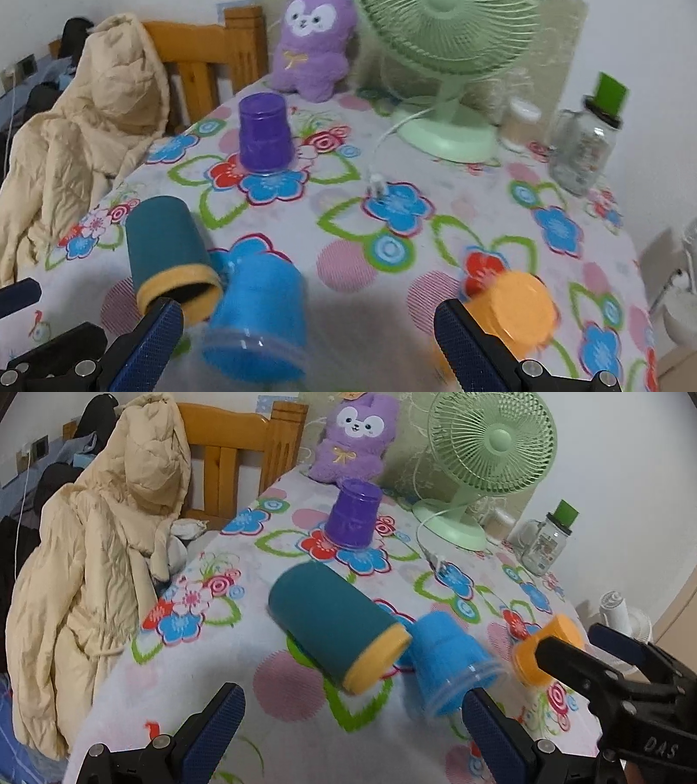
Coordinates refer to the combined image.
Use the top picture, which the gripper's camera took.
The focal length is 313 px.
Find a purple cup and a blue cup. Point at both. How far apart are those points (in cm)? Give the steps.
Purple cup: pixel (264, 140), depth ≈ 32.5 cm
Blue cup: pixel (260, 318), depth ≈ 16.4 cm
Difference in the image plane ≈ 13.6 cm
Depth difference = 32.5 − 16.4 = 16.1 cm
Total distance = √(difference in the image plane² + depth difference²) = √(13.6² + 16.1²) = 21.1 cm
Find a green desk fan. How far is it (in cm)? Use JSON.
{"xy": [447, 19], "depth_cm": 23.9}
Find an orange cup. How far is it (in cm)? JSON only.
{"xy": [513, 313], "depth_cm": 14.5}
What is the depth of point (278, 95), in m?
0.327
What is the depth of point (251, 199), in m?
0.326
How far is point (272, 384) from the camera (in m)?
0.195
